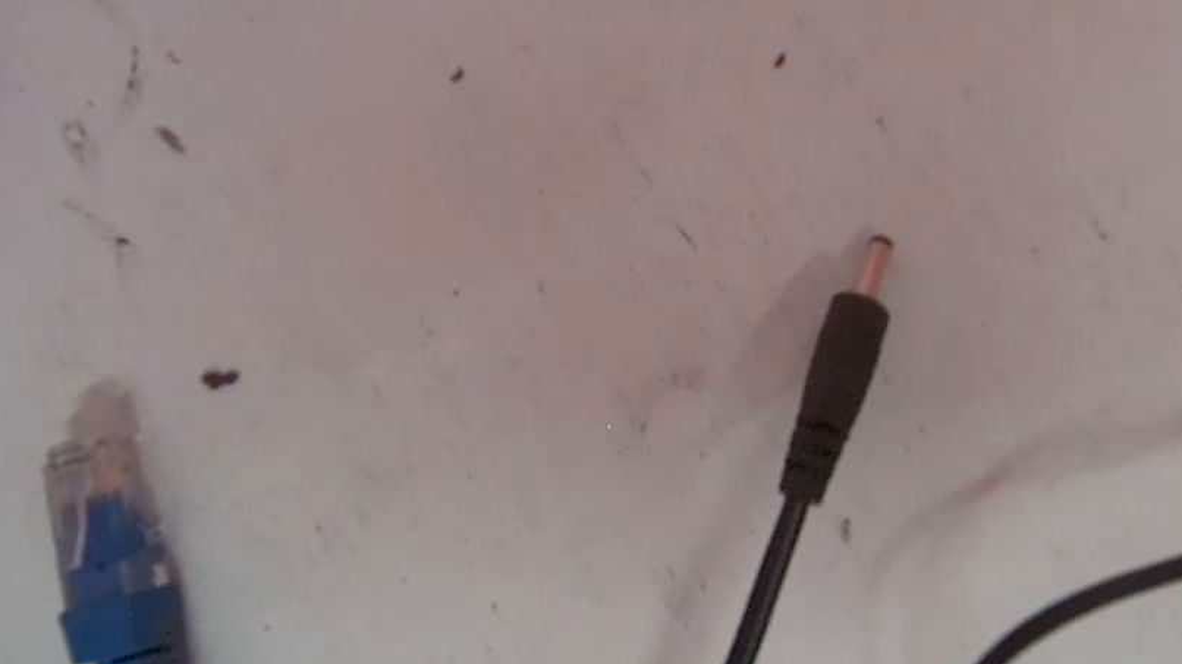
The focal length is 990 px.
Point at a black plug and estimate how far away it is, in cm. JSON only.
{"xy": [849, 348], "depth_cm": 12.8}
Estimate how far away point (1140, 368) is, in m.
0.133
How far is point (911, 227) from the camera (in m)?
0.136
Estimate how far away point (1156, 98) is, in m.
0.131
